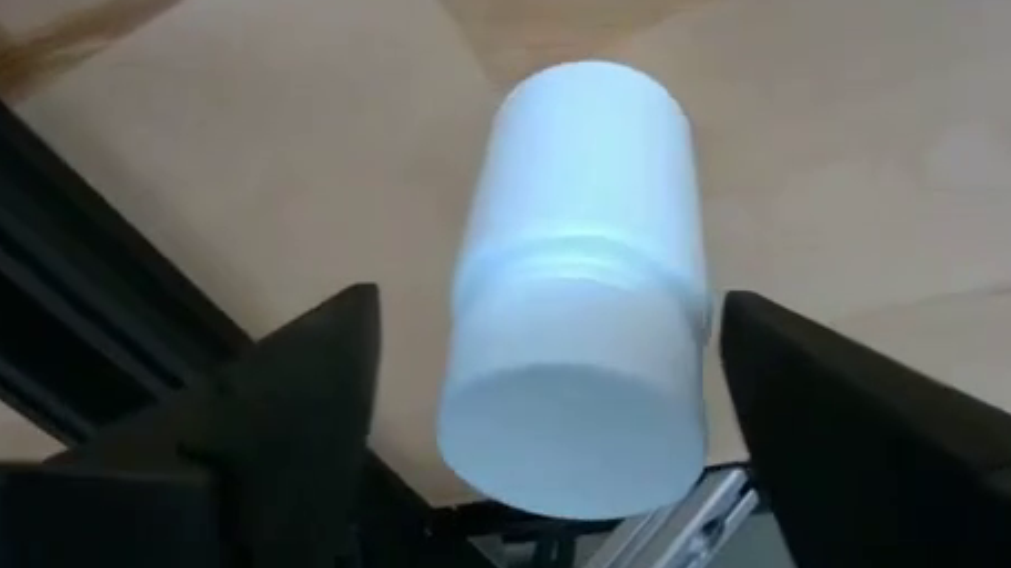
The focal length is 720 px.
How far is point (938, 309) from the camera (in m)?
0.196
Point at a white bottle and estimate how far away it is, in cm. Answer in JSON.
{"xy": [570, 431], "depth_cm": 10.4}
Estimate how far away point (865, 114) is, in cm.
15.8
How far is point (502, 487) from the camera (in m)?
0.113
